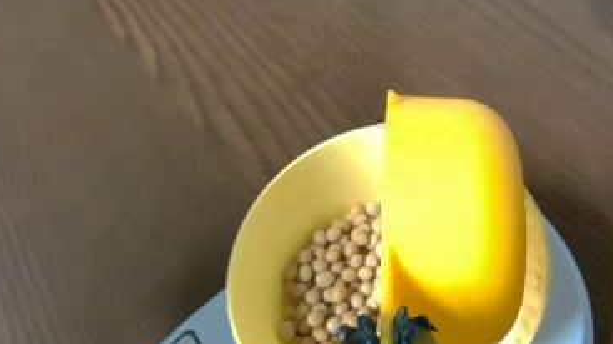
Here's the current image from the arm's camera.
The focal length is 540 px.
**Question:** Estimate how far from the lens the spot at [60, 281] is. A rough figure will do. Say it as you would aloud.
**Answer:** thirty-four centimetres

**Question:** Which has the lower depth value, the spot at [256, 286] or the spot at [7, 37]?
**Answer:** the spot at [256, 286]

**Question:** How far away does the spot at [152, 197] sit from the point where this was shot? A rough figure will do. Say it as you would aloud.
**Answer:** thirty-six centimetres

**Question:** How far back from the lens is the spot at [608, 303]? A rough figure will do. Say it as you would aloud.
**Answer:** twenty-four centimetres

**Question:** Please tell me the depth of the spot at [358, 151] as seen from the camera. A rough figure will do. Say it as you would aloud.
**Answer:** twenty-three centimetres

